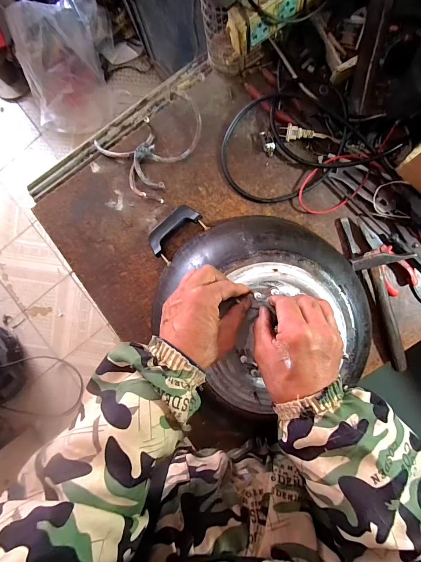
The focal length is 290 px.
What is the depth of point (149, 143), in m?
0.471
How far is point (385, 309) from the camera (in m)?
0.453
